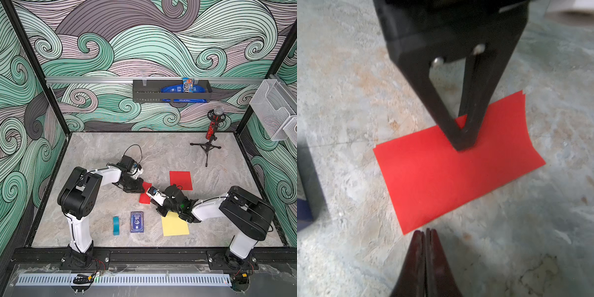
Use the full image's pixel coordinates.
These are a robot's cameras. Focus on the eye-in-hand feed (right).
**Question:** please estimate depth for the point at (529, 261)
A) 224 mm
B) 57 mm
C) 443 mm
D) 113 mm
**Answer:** D

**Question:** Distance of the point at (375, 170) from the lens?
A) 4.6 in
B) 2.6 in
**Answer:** A

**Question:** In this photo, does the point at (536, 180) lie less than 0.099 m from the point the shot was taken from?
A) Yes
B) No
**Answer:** B

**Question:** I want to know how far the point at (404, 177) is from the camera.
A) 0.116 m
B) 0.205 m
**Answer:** A

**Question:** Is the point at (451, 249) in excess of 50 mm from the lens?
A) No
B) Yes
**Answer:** B

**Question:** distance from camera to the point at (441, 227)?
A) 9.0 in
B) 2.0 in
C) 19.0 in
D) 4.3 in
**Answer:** D

